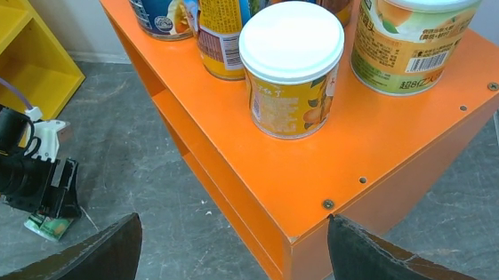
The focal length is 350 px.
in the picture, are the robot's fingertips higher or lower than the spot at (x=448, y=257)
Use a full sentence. The robot's fingertips are higher in the picture.
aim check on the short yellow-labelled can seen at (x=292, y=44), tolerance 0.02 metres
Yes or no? No
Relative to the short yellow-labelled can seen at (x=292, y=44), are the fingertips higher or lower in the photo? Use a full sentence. The fingertips are lower in the photo.
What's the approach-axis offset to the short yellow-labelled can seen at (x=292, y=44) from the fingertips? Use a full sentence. Counting only the direction the gripper points, the short yellow-labelled can seen at (x=292, y=44) is ahead of the jaw tips by 0.122 metres.
